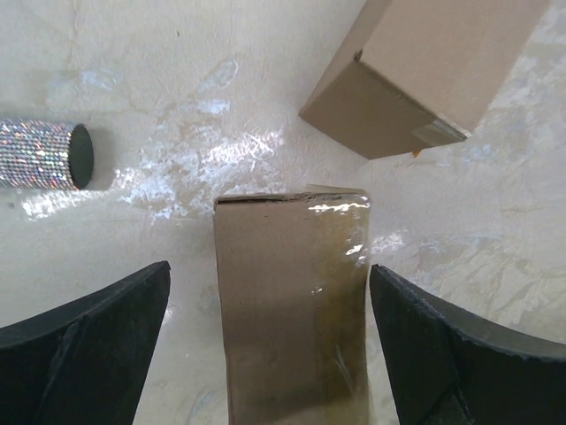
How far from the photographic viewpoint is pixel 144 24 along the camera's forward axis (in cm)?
21.7

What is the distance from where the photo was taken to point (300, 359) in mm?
137

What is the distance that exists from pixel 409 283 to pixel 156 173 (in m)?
0.172

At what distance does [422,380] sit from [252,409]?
0.073m

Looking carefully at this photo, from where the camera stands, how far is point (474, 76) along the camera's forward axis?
144 mm

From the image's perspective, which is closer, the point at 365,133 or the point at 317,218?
the point at 317,218

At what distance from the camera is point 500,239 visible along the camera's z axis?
0.267 m

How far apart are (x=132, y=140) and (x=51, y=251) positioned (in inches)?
3.42

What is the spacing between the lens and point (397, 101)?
0.147 meters

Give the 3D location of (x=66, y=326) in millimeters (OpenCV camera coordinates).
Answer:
(-52, 26, 79)

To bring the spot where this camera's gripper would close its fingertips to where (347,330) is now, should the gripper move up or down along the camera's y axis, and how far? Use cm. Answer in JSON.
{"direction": "down", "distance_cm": 2.2}

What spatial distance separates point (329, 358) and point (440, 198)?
6.64 inches

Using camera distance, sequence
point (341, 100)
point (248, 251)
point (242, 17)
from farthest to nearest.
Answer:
point (242, 17) > point (341, 100) > point (248, 251)

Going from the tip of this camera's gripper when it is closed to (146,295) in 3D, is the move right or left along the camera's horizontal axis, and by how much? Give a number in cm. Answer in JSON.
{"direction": "left", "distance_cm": 4.2}

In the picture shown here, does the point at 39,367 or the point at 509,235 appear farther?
the point at 509,235

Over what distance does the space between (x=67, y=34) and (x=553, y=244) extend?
381 millimetres

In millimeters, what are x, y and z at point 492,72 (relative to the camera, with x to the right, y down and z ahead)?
(86, -61, 145)

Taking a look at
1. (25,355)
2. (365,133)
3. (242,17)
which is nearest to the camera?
(25,355)

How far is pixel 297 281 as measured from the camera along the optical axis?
0.442 ft

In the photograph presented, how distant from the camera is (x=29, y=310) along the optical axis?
0.709ft

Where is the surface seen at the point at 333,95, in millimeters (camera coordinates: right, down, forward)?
(23, -61, 174)

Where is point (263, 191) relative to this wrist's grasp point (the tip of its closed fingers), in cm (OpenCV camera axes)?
(-0.9, -4.0, 8.7)

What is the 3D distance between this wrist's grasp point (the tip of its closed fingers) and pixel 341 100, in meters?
0.094

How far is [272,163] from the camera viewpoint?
235 mm

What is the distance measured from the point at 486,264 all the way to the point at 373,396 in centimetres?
13.4

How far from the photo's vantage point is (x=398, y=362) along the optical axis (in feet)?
0.371

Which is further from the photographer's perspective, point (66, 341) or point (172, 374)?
point (172, 374)
